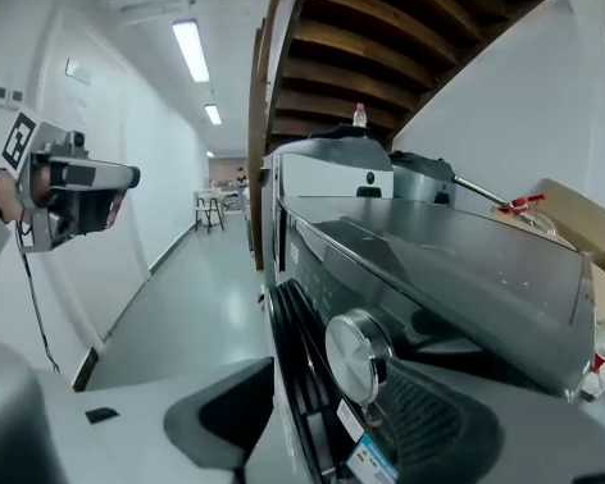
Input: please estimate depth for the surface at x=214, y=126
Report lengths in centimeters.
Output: I'd say 370.4 centimeters.
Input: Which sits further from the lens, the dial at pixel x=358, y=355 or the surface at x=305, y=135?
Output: I'd go with the surface at x=305, y=135.
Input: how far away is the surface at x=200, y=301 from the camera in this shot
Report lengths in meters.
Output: Around 1.485 meters.
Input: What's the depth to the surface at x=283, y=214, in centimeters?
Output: About 33.8 centimeters.
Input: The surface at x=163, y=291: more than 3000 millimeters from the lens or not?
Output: no
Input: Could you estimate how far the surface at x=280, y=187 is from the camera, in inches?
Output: Close to 34.5 inches.
